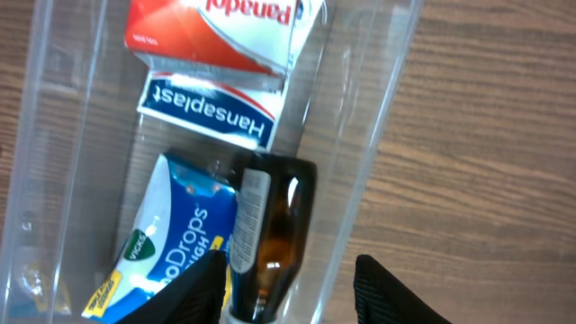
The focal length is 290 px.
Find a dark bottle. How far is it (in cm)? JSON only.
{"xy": [279, 179], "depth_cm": 14.9}
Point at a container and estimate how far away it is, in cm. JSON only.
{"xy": [91, 145], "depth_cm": 19.9}
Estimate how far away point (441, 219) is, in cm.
25.6
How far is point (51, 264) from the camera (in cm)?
21.0
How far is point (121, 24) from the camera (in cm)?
18.8
